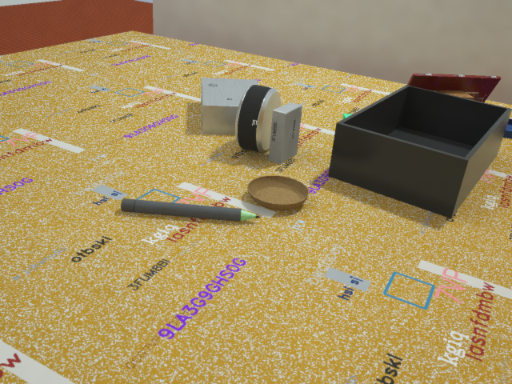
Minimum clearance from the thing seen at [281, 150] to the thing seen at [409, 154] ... 6cm
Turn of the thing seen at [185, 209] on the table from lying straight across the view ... 3 degrees
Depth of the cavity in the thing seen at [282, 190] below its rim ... 1cm
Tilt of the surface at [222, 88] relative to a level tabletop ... 0 degrees
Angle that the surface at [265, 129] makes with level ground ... 90 degrees
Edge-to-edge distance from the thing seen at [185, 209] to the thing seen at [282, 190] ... 2cm
